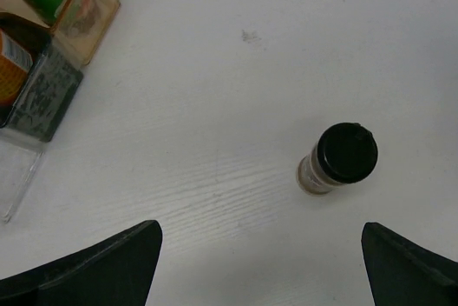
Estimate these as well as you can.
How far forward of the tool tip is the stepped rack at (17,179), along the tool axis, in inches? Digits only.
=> 4.0
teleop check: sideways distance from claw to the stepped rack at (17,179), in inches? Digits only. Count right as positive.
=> -8.2
